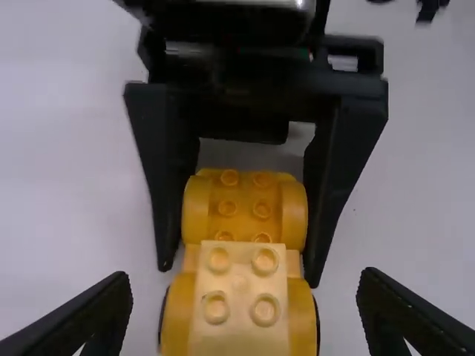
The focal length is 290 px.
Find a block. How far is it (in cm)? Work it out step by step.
Position in the image: (230, 204)
Edge pixels: (182, 204), (307, 212)
Size in pixels = sqrt((307 - 182)^2 + (212 - 204)^2) = 125 px
Physical size: about 5.5 cm
Depth = focal length * physical size / size in pixels = 290 * 5.5 / 125 = 12.8 cm
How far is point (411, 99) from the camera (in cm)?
21.5
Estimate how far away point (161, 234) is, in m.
0.125
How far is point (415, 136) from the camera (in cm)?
19.5
